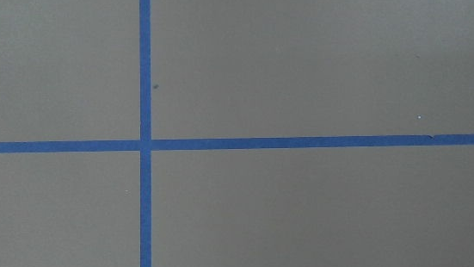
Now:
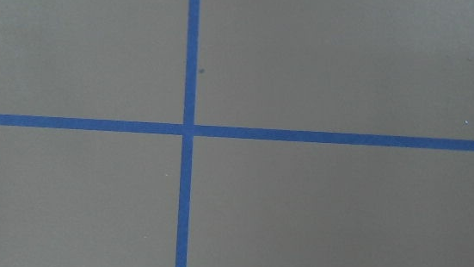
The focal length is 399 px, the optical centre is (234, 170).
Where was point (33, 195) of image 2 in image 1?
out of view
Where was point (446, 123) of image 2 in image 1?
[400, 121]
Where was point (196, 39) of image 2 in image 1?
[148, 56]
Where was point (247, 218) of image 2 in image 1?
[209, 228]
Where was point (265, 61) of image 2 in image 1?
[216, 73]
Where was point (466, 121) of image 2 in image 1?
[419, 118]
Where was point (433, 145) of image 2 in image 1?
[389, 144]
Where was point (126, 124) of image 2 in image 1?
[84, 143]
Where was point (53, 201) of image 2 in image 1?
[17, 223]
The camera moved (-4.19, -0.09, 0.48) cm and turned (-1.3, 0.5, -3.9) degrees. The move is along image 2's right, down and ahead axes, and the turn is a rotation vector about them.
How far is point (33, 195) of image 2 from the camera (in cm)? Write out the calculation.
In image 1: out of view, so can't triangulate
Depth ≈ 36.4 cm
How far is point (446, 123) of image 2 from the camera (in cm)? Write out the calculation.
In image 1: (400, 121)
Lens distortion: small
With the camera's turn undone = (400, 121) rotated by (1.3, -0.5, 3.9) degrees = (400, 123)
Parallax in x = 400 - 446 = -46 px
Pixels from centre = 400 - 234 = 166 px
Depth = (focal length * move right - pixels from centre * move ahead) / parallax = (399 * (-4.19) - 166 * 0.48) / (-46) = (-1671.81 - 79.68) / (-46) = -1751.49 / (-46) = 38.1 cm
